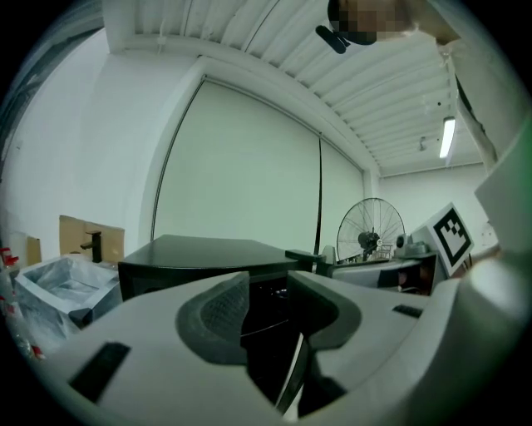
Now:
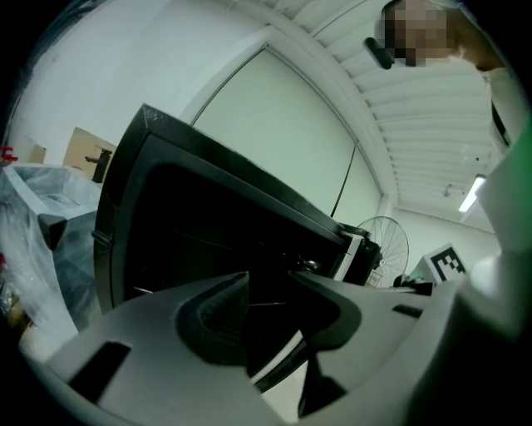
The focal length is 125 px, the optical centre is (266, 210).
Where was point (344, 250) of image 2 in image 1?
hidden
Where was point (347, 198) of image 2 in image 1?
[329, 189]
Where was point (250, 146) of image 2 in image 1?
[220, 181]
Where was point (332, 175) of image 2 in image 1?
[306, 176]
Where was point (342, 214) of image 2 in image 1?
[330, 206]
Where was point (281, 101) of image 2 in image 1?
[234, 127]
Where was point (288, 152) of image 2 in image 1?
[257, 172]
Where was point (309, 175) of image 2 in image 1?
[284, 184]
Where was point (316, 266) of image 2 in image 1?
[289, 292]
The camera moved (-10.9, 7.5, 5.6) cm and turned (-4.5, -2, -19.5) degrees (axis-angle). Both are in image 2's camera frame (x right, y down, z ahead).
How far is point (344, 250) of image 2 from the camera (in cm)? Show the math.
In image 1: hidden, so can't triangulate
Depth ≈ 23.1 cm
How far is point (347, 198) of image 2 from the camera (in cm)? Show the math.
In image 1: (329, 189)
Lens distortion: too large to triangulate
Depth ≈ 162.9 cm
